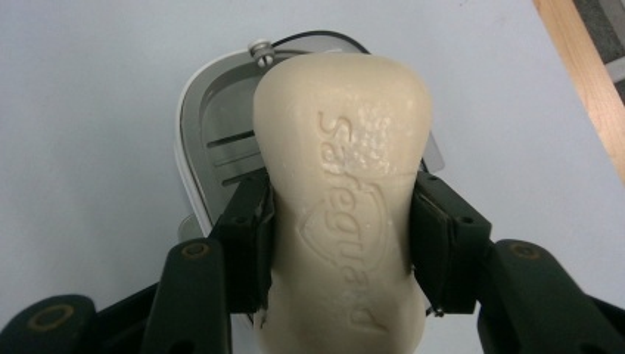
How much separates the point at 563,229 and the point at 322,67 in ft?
0.700

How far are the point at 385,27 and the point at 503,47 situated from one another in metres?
0.085

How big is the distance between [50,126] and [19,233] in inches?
2.06

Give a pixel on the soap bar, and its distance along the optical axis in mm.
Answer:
(342, 183), 80 mm

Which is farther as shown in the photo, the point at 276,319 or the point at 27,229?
the point at 27,229

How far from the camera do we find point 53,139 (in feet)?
0.508

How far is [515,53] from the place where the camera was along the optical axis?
0.704 feet

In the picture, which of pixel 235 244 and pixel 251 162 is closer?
pixel 235 244

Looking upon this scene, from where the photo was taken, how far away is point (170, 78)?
0.169m

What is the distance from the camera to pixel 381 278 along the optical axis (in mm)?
82

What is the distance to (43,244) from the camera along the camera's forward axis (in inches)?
5.88

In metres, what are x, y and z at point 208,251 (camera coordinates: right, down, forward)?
(-0.022, 0.016, 0.068)

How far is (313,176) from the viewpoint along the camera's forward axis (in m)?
0.080

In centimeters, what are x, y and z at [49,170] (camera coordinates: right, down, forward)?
(-12.6, -0.3, 15.3)

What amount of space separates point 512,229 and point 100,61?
0.253 metres

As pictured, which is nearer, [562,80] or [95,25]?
[95,25]

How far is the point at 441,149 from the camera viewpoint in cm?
19.5

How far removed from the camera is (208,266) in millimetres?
63
